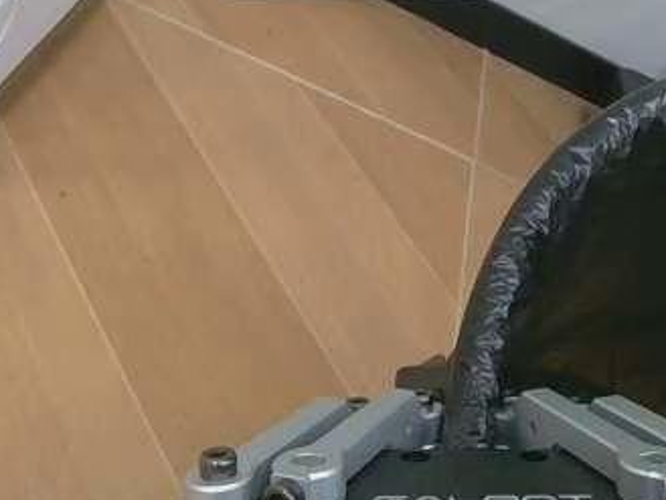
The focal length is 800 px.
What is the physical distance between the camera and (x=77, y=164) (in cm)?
62.3

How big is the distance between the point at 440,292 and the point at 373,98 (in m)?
0.247

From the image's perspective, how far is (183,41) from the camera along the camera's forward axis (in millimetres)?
766

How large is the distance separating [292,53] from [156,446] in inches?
17.84

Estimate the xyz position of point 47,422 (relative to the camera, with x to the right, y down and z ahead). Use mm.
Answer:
(-165, 100, 491)

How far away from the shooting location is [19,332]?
52.0cm

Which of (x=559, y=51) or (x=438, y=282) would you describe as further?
(x=559, y=51)

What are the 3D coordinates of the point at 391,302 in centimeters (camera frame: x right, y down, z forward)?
(4.9, 4.3, 65.1)

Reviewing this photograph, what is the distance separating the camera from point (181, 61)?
746mm

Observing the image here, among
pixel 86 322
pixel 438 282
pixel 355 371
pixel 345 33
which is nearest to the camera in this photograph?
pixel 86 322

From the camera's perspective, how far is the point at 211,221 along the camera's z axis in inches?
25.08

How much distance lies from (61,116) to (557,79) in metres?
0.610

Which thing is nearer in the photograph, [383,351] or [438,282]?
[383,351]

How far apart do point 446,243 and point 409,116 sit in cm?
17.1

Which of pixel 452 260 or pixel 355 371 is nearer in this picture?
pixel 355 371

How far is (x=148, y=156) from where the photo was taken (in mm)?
655

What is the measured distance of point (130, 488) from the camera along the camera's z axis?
0.483 metres

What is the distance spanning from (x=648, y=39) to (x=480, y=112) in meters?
0.242

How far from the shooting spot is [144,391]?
525 mm

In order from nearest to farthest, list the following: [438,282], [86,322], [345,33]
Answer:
[86,322], [438,282], [345,33]

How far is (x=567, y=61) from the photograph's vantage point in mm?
963

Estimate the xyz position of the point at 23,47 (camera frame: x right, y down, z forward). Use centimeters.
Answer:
(-21.4, -14.1, 57.0)

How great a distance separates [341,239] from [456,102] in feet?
0.937
